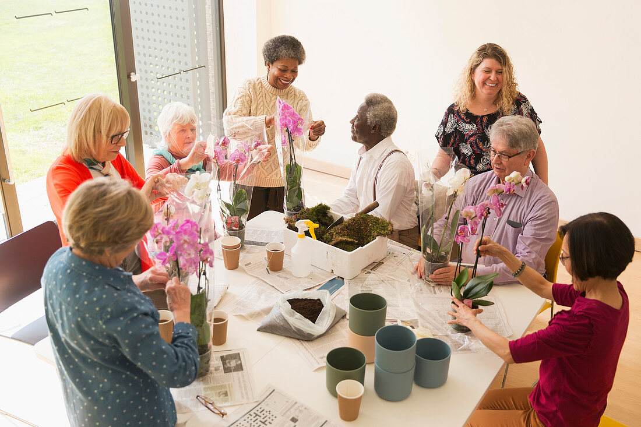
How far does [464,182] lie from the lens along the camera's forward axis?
6.86 feet

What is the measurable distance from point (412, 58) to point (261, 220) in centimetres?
289

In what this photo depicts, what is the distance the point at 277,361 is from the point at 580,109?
3719 mm

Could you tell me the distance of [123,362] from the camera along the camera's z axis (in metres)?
1.30

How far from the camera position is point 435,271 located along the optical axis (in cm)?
225

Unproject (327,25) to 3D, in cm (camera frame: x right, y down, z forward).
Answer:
(8, -198, 537)

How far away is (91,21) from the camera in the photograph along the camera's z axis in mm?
3951

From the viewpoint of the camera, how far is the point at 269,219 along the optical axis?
292 centimetres

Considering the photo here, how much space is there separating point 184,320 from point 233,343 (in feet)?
1.37

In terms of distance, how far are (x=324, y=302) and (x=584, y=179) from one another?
340 cm

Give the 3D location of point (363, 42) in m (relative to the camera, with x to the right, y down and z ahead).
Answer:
(0.44, -1.75, 5.21)

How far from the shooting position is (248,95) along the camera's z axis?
3189 millimetres

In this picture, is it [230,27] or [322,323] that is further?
[230,27]

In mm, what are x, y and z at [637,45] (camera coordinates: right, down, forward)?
(2465, -1309, 3961)

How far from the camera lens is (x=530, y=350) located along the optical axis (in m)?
1.64

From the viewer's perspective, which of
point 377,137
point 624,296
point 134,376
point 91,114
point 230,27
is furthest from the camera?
point 230,27

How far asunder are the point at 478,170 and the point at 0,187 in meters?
3.11

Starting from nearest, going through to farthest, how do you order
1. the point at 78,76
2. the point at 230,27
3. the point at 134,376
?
the point at 134,376, the point at 78,76, the point at 230,27

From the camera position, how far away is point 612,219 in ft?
5.26

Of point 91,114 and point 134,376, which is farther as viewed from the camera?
point 91,114

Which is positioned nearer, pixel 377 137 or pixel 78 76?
pixel 377 137

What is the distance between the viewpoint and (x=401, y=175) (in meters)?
2.78

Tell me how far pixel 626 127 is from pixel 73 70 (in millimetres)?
4413
